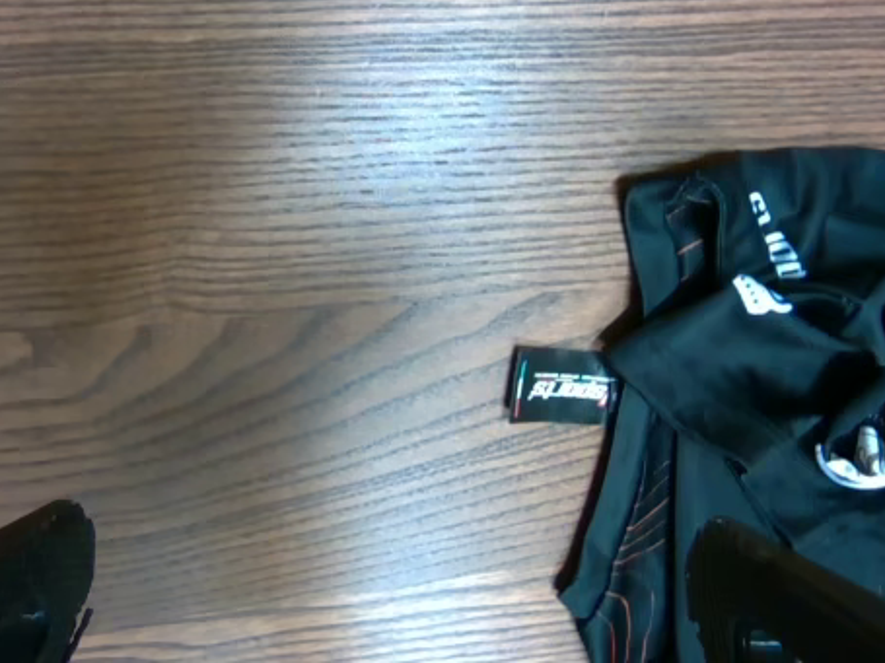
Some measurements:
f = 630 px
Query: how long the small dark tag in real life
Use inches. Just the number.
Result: 1.6
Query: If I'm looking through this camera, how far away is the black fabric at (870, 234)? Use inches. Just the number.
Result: 9.3
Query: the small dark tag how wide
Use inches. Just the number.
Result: 1.1
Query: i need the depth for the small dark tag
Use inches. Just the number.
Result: 9.6
